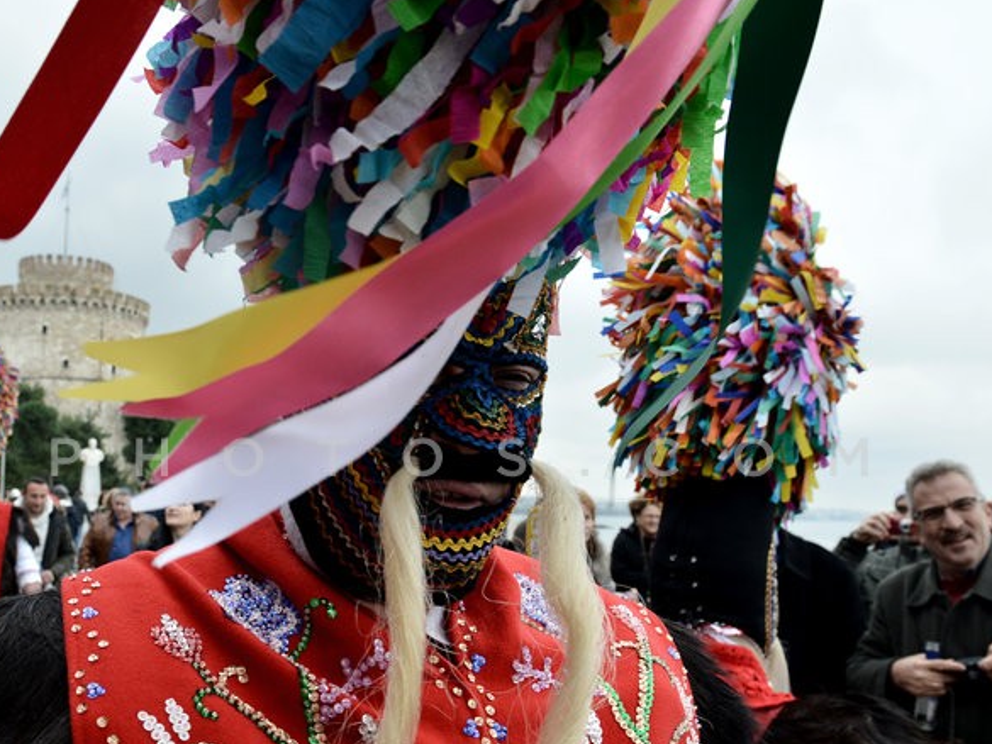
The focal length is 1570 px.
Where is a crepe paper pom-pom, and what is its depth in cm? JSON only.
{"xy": [746, 358], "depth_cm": 227.0}
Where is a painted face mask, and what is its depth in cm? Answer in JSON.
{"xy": [448, 456], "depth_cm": 141.0}
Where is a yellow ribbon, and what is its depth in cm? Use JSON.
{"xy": [216, 344], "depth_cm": 122.5}
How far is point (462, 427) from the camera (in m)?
1.401
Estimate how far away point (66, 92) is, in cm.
122.4
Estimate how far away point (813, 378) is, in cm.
228.7
